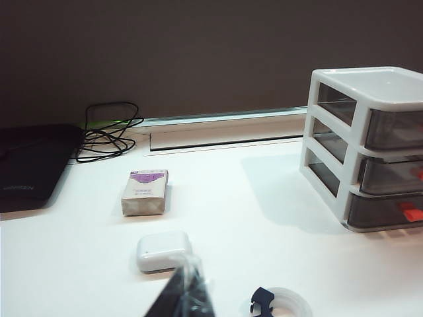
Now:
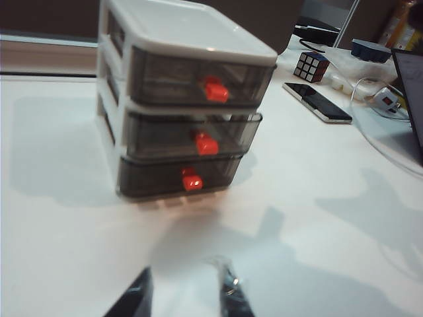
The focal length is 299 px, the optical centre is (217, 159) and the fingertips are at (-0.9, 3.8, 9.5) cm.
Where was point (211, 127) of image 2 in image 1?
out of view
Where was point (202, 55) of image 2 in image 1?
out of view
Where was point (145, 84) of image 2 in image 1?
[377, 135]
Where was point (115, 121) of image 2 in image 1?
[341, 167]
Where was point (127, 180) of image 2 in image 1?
[355, 214]
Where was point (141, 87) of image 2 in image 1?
[373, 137]
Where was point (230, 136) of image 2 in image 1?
out of view
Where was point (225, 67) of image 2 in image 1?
out of view
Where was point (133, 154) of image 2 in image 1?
[366, 190]
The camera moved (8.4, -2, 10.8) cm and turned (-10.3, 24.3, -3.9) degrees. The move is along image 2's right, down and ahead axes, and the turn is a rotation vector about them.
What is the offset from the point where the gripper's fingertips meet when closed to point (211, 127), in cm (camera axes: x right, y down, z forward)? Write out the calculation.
In image 1: out of view, so can't triangulate
Depth by eye ≈ 28.3 cm
Right of the camera = (x - centre x) × depth / focal length = (211 - 217) × 28.3 / 299 = -0.6 cm
Down from the camera = (y - centre y) × depth / focal length = (127 - 159) × 28.3 / 299 = -3.0 cm
Offset = (right, down, depth) - fingertips = (-0.6, -3.0, 28.3) - (-0.9, 3.8, 9.5) = (0.3, -6.8, 18.8) cm
Is that point where the fingertips would close? no
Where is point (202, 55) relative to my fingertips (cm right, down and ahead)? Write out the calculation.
In image 1: out of view, so can't triangulate
Depth by eye ≈ 23.8 cm
Right of the camera = (x - centre x) × depth / focal length = (202 - 217) × 23.8 / 299 = -1.2 cm
Down from the camera = (y - centre y) × depth / focal length = (55 - 159) × 23.8 / 299 = -8.3 cm
Offset = (right, down, depth) - fingertips = (-1.2, -8.3, 23.8) - (-0.9, 3.8, 9.5) = (-0.3, -12.1, 14.3) cm
Is that point where the fingertips would close? no
